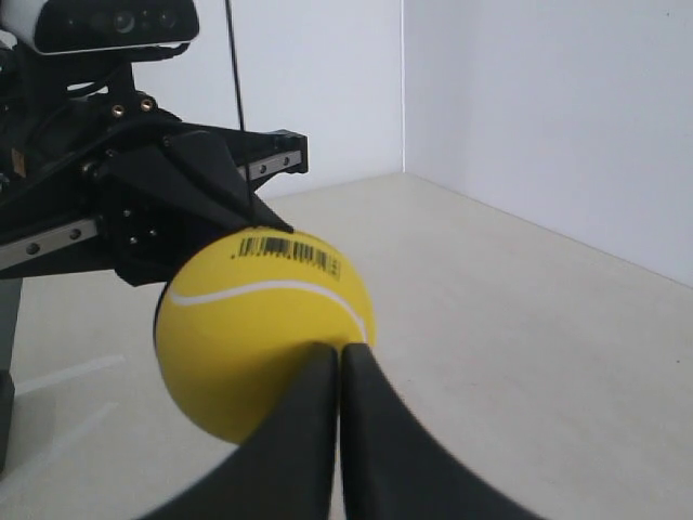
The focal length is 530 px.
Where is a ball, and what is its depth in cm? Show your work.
Pixel: (249, 336)
Endpoints: (166, 387), (343, 256)
Size in pixels = sqrt((343 - 166)^2 + (387 - 256)^2) = 220 px
Physical size: about 5.1 cm
Distance from the camera = focal length * physical size / size in pixels = 530 * 5.1 / 220 = 12.3 cm
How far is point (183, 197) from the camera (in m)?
0.187
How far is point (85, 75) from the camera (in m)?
0.214
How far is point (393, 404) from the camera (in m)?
0.089
